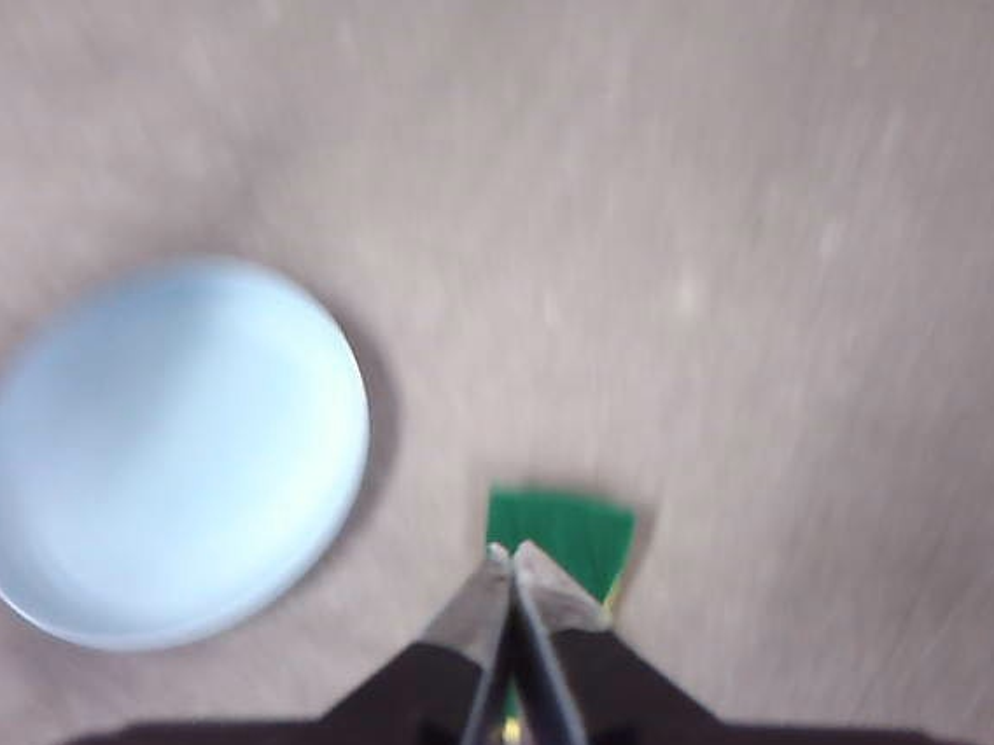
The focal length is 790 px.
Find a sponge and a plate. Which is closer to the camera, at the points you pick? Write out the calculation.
Sponge: at (560, 539), depth ≈ 34.5 cm
Plate: at (170, 453), depth ≈ 41.1 cm
Compare the depths: 34.5 < 41.1
Closer: sponge
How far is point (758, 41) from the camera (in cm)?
51.4
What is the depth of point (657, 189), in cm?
47.0
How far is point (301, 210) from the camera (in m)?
0.484
